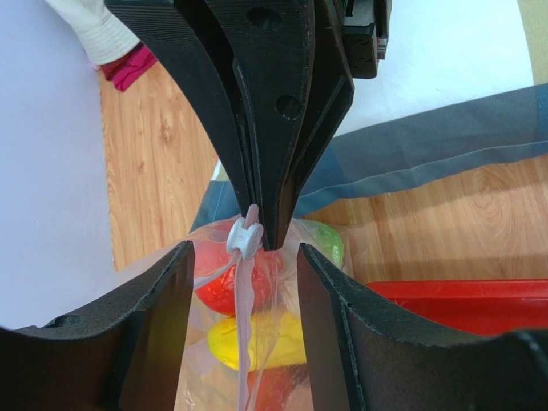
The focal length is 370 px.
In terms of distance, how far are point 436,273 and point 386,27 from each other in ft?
0.969

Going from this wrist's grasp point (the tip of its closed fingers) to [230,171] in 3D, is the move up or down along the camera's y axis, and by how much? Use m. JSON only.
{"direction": "up", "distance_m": 0.034}

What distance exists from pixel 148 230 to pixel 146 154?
0.123 meters

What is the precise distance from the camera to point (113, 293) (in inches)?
3.61

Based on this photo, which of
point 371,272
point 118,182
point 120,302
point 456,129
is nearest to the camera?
point 120,302

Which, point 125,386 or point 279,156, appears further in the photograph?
point 279,156

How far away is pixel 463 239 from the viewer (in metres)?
0.365

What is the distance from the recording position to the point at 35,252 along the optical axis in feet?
1.618

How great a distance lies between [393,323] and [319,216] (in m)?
0.361

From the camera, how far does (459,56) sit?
0.255 metres

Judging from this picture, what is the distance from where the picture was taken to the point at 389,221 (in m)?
0.399

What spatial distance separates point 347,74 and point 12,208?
1.691 ft

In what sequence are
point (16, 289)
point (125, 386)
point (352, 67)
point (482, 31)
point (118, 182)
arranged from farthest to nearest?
point (118, 182) → point (16, 289) → point (482, 31) → point (352, 67) → point (125, 386)

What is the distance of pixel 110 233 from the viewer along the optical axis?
0.610 m

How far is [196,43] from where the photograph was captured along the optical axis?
98mm

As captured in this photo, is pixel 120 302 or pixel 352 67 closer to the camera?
pixel 120 302

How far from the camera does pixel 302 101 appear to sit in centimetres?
11.1

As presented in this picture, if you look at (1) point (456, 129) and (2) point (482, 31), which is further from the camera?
(1) point (456, 129)

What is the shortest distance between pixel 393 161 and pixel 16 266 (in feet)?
1.581

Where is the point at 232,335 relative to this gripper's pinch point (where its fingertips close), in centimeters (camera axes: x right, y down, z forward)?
(-2.2, 8.3, 14.1)

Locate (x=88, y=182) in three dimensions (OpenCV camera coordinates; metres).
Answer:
(-0.310, -0.039, 0.597)

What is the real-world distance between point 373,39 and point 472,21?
0.171 meters

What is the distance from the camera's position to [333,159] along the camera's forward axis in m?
0.315

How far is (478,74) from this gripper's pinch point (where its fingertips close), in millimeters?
210

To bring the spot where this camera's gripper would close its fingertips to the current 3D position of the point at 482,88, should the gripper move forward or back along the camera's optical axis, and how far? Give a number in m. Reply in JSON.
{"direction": "forward", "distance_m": 0.108}

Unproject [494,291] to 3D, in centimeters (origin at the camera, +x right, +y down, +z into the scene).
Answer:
(16.3, 6.4, 28.3)

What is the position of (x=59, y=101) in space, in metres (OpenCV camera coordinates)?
(-0.353, -0.172, 0.585)
